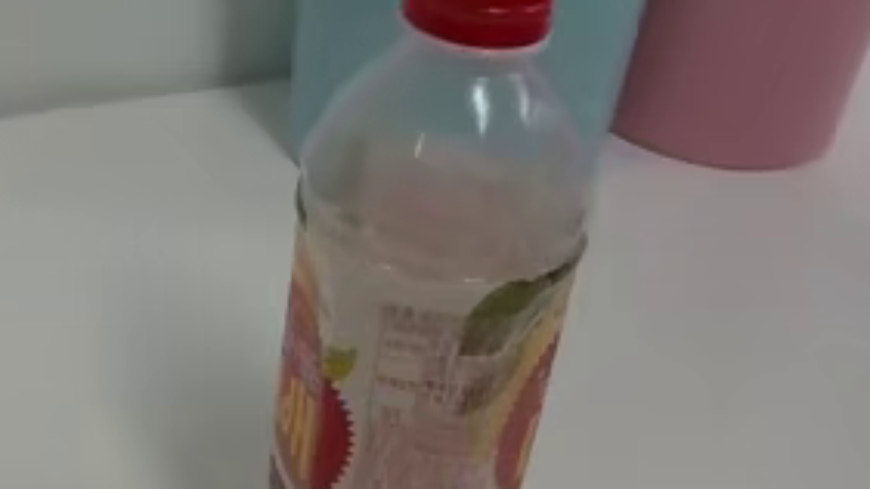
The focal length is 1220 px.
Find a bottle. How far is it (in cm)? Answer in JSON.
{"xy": [444, 218], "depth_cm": 25.6}
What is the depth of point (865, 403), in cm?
45.5
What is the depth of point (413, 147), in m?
0.255
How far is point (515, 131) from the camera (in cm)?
25.7
